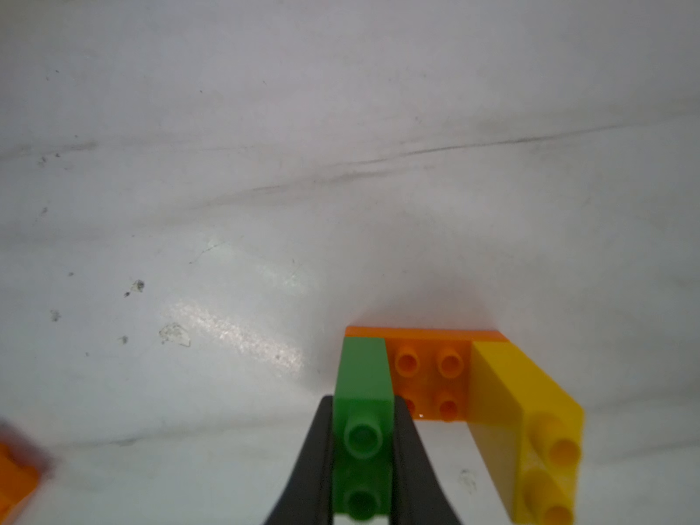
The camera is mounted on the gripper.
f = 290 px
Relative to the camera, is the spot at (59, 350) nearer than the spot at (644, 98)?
No.
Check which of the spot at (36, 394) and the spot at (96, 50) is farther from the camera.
The spot at (36, 394).
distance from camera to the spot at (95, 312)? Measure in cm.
12.5 cm.
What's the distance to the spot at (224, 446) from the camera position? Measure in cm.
13.1 cm.
